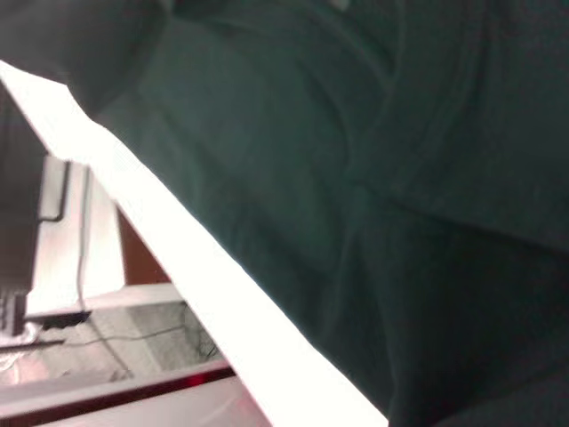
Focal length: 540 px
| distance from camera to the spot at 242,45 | 27.8 centimeters |
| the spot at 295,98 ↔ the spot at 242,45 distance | 5.0 centimeters |
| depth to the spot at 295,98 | 25.2 centimeters |
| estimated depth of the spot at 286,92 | 25.6 centimeters |
